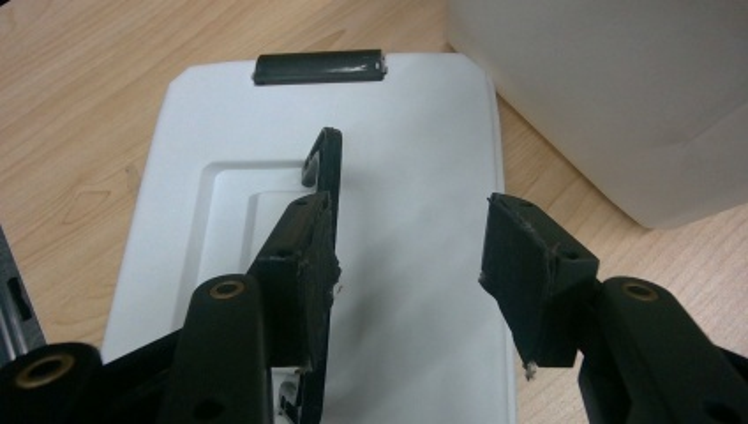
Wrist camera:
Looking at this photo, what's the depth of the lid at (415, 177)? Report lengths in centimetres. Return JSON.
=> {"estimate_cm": 17.8}
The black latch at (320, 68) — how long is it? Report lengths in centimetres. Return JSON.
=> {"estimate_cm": 6.8}
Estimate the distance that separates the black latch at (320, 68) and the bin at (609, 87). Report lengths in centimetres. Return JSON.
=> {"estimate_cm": 13.0}
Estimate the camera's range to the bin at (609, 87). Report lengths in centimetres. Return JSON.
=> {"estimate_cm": 14.1}
